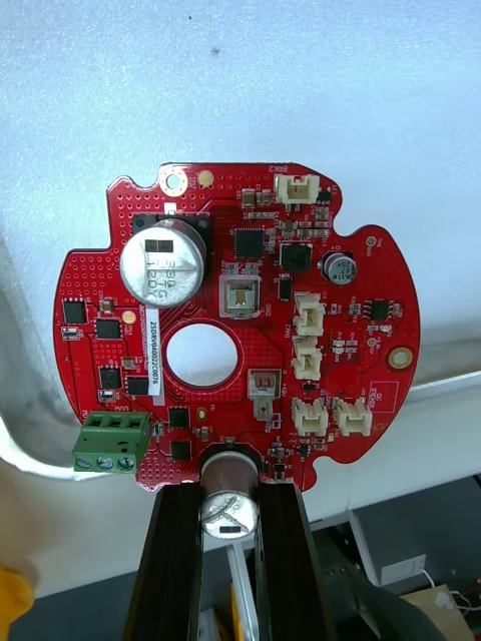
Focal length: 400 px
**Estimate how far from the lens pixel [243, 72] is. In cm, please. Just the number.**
15.3

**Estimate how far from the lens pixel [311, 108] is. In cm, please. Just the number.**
16.3

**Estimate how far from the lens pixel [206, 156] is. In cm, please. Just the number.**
16.3

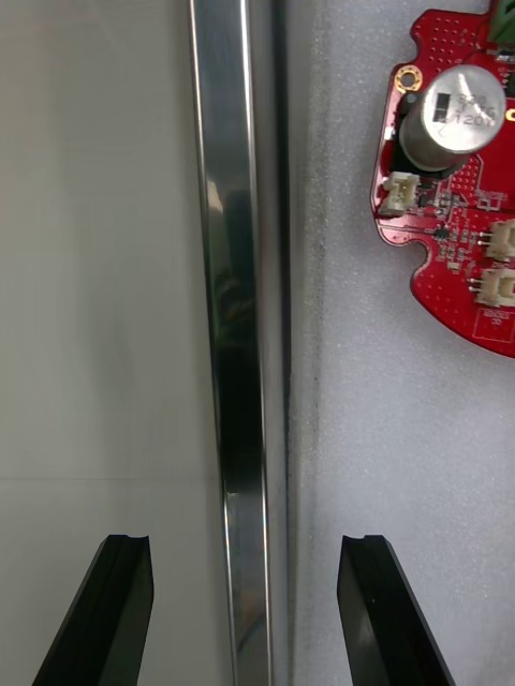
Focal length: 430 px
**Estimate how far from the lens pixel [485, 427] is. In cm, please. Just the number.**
12.4

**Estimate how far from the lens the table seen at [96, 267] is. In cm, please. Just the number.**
12.1

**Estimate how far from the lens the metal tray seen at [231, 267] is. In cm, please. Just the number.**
9.0

